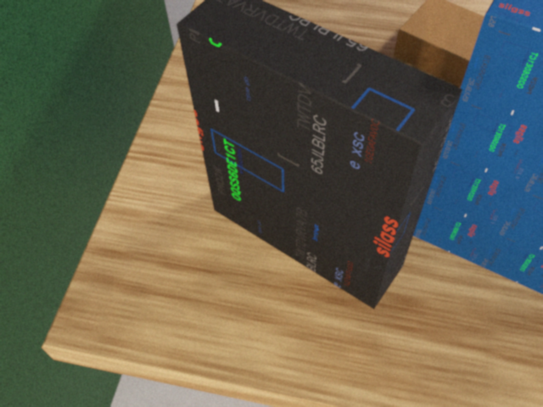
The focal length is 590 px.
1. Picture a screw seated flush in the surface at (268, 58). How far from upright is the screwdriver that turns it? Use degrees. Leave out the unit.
0
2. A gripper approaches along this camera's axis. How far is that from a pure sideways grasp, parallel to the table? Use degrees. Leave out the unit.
57
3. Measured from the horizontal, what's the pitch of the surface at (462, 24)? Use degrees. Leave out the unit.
0
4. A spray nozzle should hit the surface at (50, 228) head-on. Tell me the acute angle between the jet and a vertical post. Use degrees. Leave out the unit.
90
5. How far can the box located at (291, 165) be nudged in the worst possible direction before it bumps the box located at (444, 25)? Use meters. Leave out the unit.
0.192
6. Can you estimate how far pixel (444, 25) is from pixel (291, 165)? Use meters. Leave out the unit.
0.277
